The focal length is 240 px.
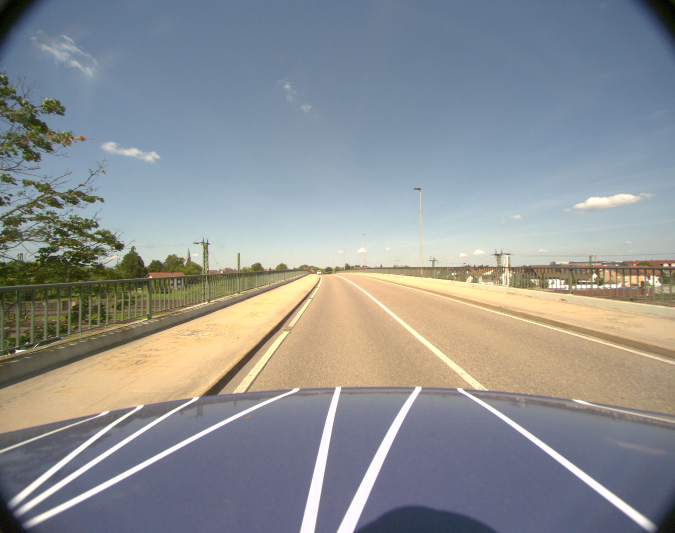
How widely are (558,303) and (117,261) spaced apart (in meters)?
14.9

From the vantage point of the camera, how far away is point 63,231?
5338mm

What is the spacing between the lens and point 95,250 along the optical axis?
24.4 ft

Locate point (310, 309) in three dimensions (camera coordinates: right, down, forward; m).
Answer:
(-1.14, 1.62, 9.61)

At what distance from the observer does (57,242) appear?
17.5ft

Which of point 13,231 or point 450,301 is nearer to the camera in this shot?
point 13,231

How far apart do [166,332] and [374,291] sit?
11396 mm

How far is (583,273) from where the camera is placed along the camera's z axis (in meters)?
7.35

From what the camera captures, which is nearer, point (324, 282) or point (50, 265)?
point (50, 265)

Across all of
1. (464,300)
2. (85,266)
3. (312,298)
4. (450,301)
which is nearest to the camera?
(85,266)

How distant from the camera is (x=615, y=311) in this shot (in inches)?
252

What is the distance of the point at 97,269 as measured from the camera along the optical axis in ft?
21.2

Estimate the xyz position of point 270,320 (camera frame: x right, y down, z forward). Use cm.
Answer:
(-202, 150, 696)

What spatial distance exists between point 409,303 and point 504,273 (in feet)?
16.1

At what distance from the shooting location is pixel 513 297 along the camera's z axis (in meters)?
9.89

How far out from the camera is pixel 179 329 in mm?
5888

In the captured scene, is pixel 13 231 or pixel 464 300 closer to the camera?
pixel 13 231

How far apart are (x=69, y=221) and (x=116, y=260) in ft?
8.72

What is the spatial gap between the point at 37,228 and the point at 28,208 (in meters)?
1.12

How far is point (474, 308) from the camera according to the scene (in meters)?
8.60

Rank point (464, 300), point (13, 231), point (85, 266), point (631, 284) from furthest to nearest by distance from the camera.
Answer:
point (464, 300)
point (85, 266)
point (631, 284)
point (13, 231)

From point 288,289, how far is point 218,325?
30.5ft

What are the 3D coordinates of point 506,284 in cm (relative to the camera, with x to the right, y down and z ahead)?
(760, 71, 1077)
